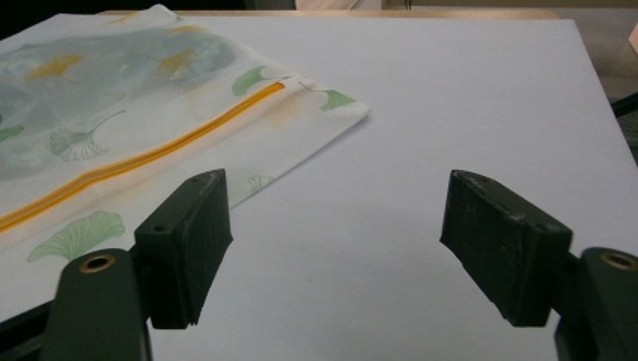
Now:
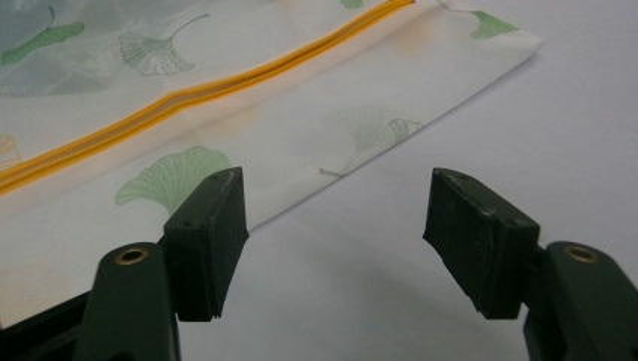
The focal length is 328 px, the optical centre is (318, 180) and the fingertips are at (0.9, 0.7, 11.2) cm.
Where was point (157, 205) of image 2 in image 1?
[61, 259]
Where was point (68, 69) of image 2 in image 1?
[7, 162]
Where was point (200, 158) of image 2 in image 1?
[100, 220]
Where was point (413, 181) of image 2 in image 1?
[275, 221]
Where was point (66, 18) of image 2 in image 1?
[12, 122]
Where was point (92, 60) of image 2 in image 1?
[27, 153]
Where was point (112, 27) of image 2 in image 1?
[46, 126]
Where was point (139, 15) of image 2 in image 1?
[72, 115]
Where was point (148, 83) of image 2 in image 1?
[69, 166]
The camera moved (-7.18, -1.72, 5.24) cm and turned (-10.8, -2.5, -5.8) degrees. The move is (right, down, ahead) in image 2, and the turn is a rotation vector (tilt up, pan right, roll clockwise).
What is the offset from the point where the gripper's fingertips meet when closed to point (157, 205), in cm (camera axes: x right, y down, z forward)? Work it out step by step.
In image 1: (61, 259)
Lens distortion: small
Without the rotation = (61, 259) rotated by (10.8, 2.5, 5.8) degrees = (85, 170)
Shift in x = 85 - 157 = -72 px
Pixels from centre = 85 - 318 = -233 px
Depth = (focal length · move right - pixels from centre · move ahead) / shift = (328 · (-7.18) - (-233) · 5.24) / (-72) = (-2355.04 - (-1220.92)) / (-72) = -1134.12 / (-72) = 15.8 cm
Right of the camera = (x - centre x) · depth / focal length = (157 - 318) · 15.8 / 328 = -7.8 cm
Down from the camera = (y - centre y) · depth / focal length = (205 - 180) · 15.8 / 328 = 1.2 cm
From the fingertips = (right, down, depth) - fingertips = (-7.8, 1.2, 15.8) - (0.9, 0.7, 11.2) = (-8.7, 0.5, 4.6) cm
Between the fingers? no
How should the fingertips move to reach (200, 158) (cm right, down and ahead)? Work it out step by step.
In image 1: (100, 220)
Lens distortion: small
Without the rotation = (100, 220) rotated by (10.8, 2.5, 5.8) degrees = (120, 137)
Shift in x = 120 - 200 = -80 px
Pixels from centre = 120 - 318 = -198 px
Depth = (focal length · move right - pixels from centre · move ahead) / shift = (328 · (-7.18) - (-198) · 5.24) / (-80) = (-2355.04 - (-1037.52)) / (-80) = -1317.52 / (-80) = 16.5 cm
Right of the camera = (x - centre x) · depth / focal length = (200 - 318) · 16.5 / 328 = -5.9 cm
Down from the camera = (y - centre y) · depth / focal length = (158 - 180) · 16.5 / 328 = -1.1 cm
From the fingertips = (right, down, depth) - fingertips = (-5.9, -1.1, 16.5) - (0.9, 0.7, 11.2) = (-6.8, -1.8, 5.3) cm
Between the fingers? no
